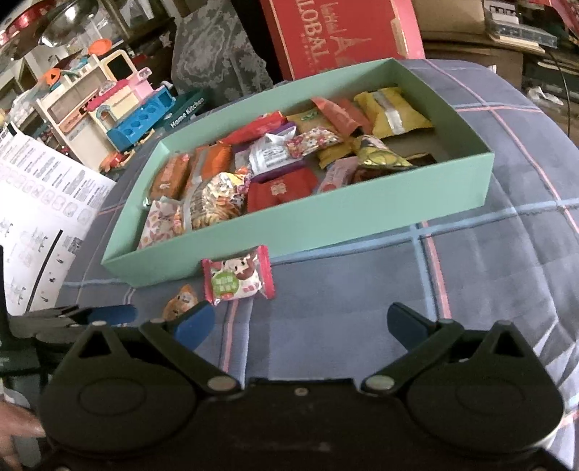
What is the distance between the camera and the mint box seen at (326, 225)? Tell me briefly. Answer: Roughly 20.4 centimetres from the viewpoint.
What is the distance between the camera and the point at (464, 101)? Tell me briefly. Answer: Roughly 28.0 centimetres from the viewpoint.
What is the distance between the camera and the point at (251, 365)? Tell me briefly. Answer: Roughly 18.4 centimetres from the viewpoint.
